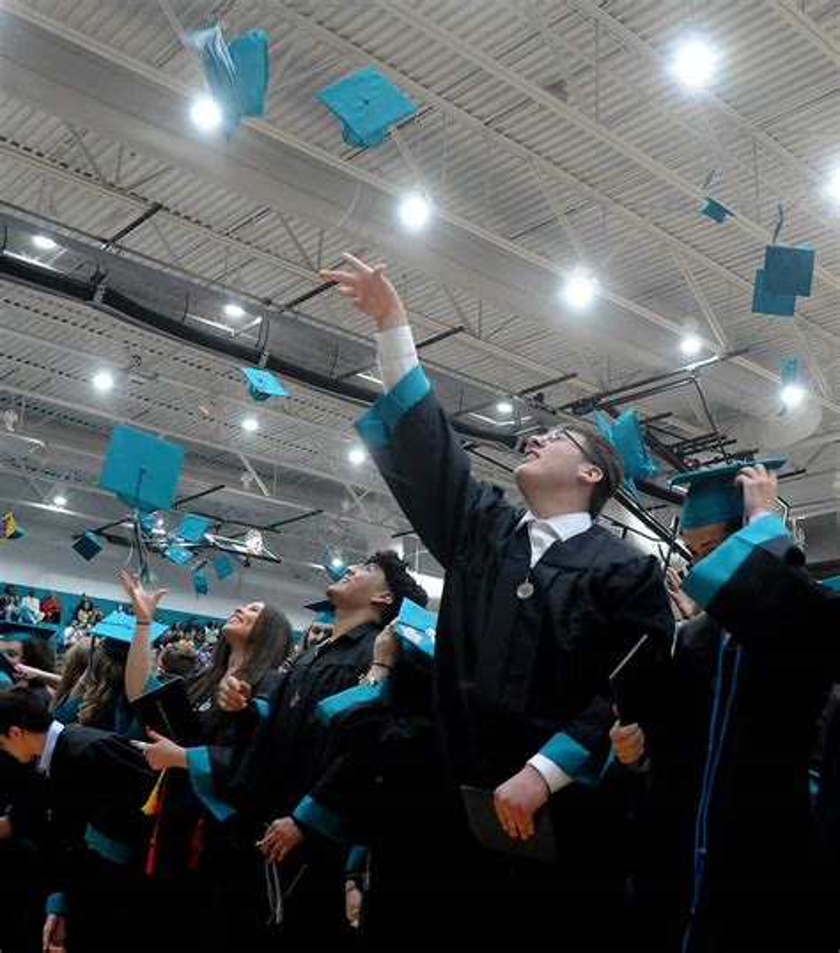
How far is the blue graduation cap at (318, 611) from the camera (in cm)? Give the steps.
Edges: (304, 608), (334, 608)
Real span ≈ 11.7 cm
Span in pixels = 334 − 304 = 30 px
Focal length ≈ 1010 px
Depth = focal length × real span / span in pixels = 1010 × 11.7 / 30 = 393.9 cm
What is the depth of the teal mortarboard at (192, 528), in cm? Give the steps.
Edges: (198, 514), (186, 542)
Real span ≈ 31.0 cm
Span in pixels = √((198 − 186)² + (542 − 514)²) = 30 px
Depth = focal length × real span / span in pixels = 1010 × 31.0 / 30 = 1043.7 cm
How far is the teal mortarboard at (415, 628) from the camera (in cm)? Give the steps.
Edges: (393, 623), (435, 643)
Real span ≈ 11.1 cm
Span in pixels = √((435 − 393)² + (643 − 623)²) = 47 px
Depth = focal length × real span / span in pixels = 1010 × 11.1 / 47 = 238.5 cm
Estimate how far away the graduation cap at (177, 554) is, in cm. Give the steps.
Edges: (167, 544), (187, 561)
Real span ≈ 32.4 cm
Span in pixels = √((187 − 167)² + (561 − 544)²) = 26 px
Depth = focal length × real span / span in pixels = 1010 × 32.4 / 26 = 1258.6 cm
